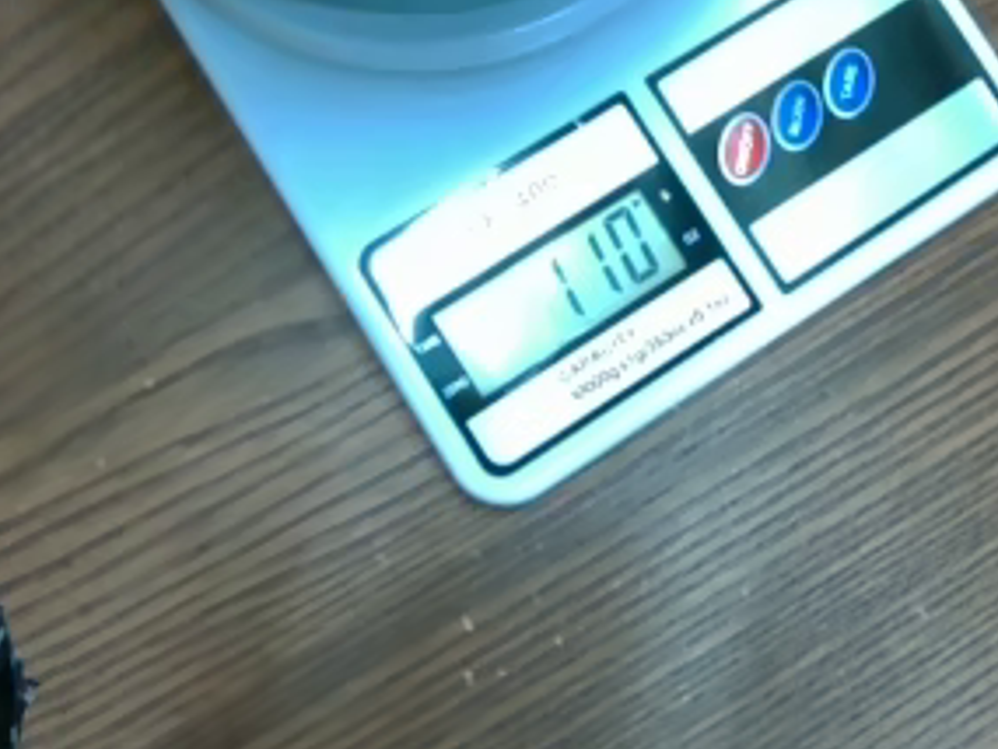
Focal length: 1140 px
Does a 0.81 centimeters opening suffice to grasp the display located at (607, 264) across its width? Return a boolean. False
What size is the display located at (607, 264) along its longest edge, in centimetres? About 5.1 centimeters
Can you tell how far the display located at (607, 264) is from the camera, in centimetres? About 24.1 centimeters
